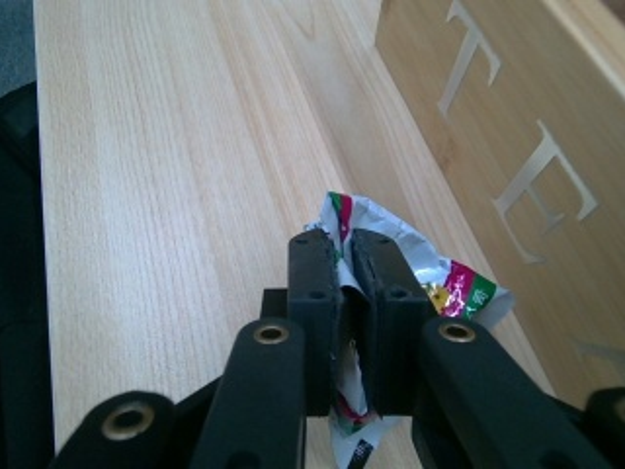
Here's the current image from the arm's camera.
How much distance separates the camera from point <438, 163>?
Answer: ~17 centimetres
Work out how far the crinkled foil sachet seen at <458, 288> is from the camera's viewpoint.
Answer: ~10 centimetres
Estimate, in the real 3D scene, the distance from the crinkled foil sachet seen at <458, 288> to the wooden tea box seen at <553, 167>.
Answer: ~4 centimetres
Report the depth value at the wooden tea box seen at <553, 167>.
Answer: ~11 centimetres
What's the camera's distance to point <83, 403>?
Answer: ~13 centimetres
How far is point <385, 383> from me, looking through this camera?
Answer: ~8 centimetres
